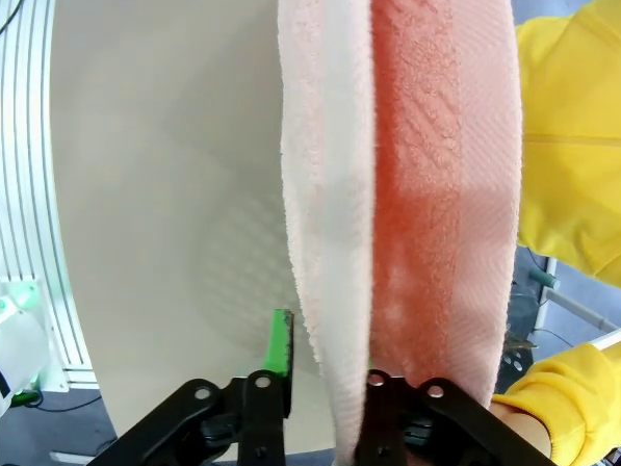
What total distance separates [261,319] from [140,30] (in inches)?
16.22

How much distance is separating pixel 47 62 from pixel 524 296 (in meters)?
1.52

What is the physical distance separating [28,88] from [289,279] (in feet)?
1.80

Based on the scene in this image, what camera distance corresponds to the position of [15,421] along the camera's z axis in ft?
4.52

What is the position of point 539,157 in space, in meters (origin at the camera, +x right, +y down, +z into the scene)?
(0.285, -0.095, 0.402)

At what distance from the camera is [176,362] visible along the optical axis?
0.49 m

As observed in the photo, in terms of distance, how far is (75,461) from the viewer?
1.49 meters

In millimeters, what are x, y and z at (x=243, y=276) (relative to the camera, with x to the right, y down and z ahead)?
(-87, 56, 482)

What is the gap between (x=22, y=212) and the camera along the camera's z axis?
0.52 meters

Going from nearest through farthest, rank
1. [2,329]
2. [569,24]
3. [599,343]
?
[569,24], [2,329], [599,343]

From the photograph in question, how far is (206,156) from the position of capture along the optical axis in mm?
439

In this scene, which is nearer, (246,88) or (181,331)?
(246,88)

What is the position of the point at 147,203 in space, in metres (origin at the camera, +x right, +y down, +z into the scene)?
(-0.203, -0.037, 0.437)

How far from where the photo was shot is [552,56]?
360 mm

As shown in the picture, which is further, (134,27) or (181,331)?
(181,331)

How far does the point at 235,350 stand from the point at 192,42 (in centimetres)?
41.2

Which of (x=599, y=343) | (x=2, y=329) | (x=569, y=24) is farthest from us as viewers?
(x=599, y=343)

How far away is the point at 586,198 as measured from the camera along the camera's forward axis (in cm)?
34.7

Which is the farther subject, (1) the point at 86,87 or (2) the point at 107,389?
(2) the point at 107,389

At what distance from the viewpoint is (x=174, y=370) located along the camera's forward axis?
494 millimetres

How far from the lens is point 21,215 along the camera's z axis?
0.52 metres

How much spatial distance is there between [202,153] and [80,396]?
63.17 inches

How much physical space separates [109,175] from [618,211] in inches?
23.41
